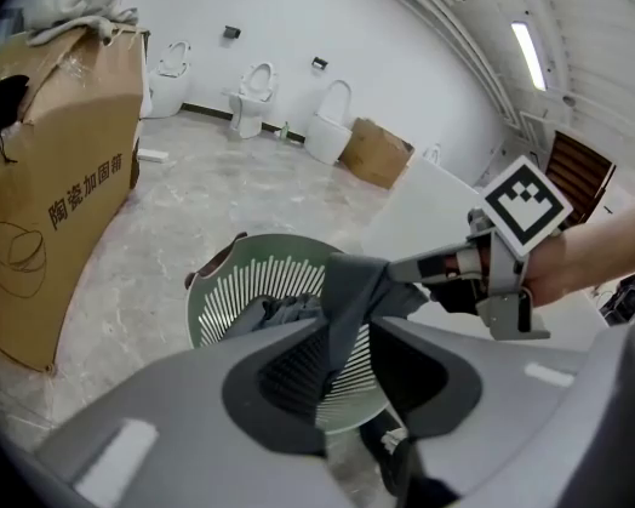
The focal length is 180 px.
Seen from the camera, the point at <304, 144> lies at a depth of 206.2 cm.
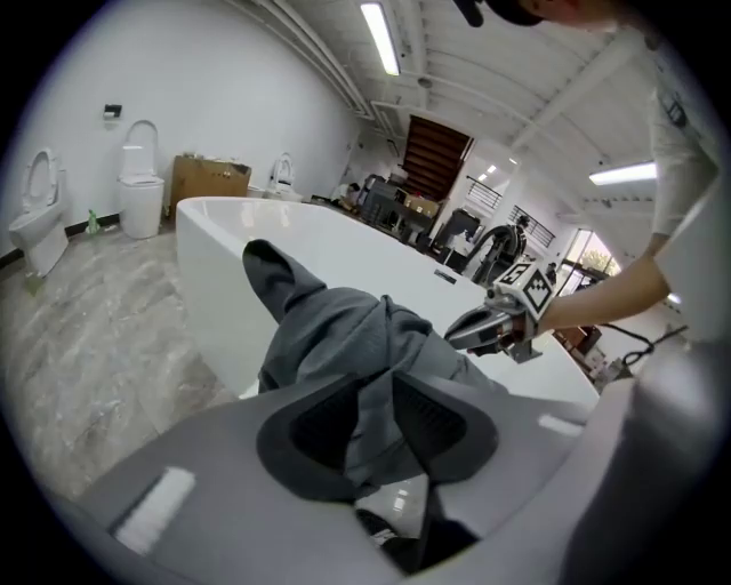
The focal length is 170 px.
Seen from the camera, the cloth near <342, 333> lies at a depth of 14.9 cm.
